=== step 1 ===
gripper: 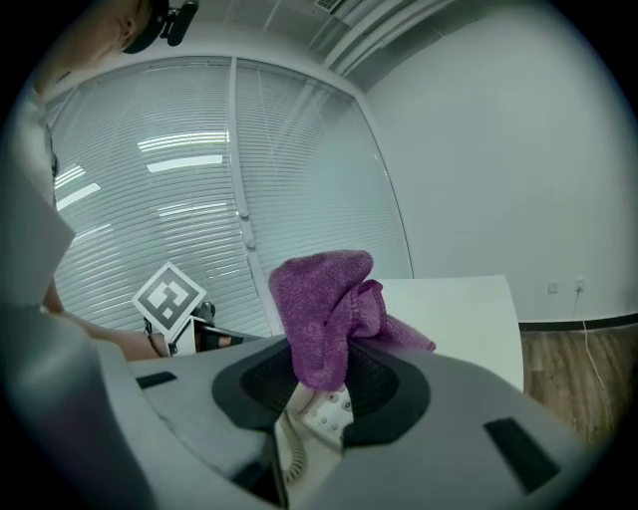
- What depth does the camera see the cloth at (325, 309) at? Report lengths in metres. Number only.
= 0.087
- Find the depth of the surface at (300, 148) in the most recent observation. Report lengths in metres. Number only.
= 0.674
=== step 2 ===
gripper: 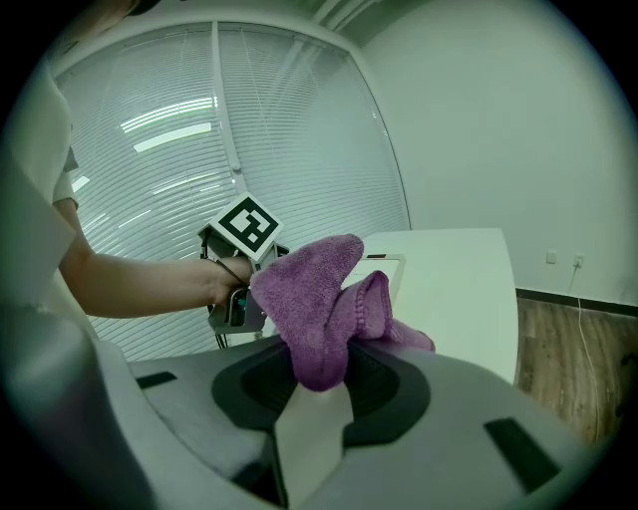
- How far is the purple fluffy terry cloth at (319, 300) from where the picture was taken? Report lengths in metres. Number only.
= 0.083
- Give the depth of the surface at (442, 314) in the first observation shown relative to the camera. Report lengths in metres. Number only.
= 0.335
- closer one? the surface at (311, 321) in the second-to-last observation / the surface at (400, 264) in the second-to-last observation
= surface at (311, 321) in the second-to-last observation
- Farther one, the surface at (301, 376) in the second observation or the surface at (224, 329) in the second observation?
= surface at (224, 329) in the second observation
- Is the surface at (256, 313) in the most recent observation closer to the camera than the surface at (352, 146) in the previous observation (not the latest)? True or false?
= True
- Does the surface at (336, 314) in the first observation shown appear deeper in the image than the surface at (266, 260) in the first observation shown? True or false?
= False
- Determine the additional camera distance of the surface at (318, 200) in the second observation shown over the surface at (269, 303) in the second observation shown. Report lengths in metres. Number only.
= 0.578
